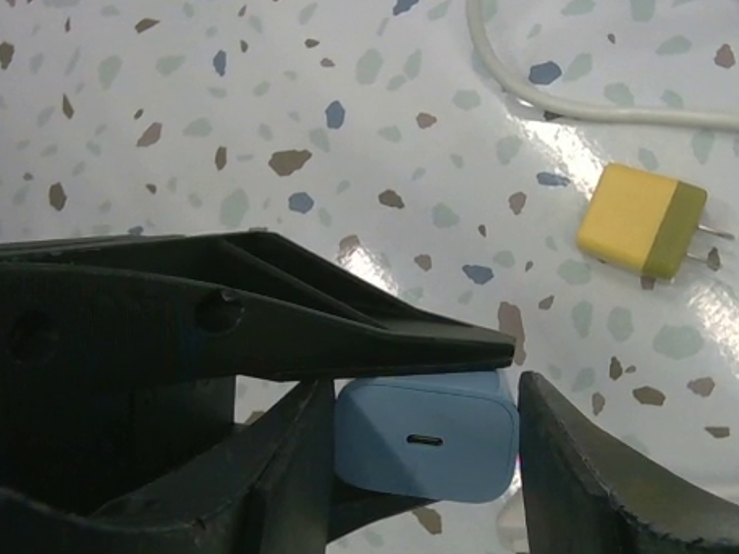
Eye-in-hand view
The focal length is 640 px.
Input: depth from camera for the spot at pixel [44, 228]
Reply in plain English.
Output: It's about 43.5 cm away.
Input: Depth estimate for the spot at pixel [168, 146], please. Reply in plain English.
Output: Depth: 40.0 cm.
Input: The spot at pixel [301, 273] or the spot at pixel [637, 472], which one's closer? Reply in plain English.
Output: The spot at pixel [637, 472] is nearer.
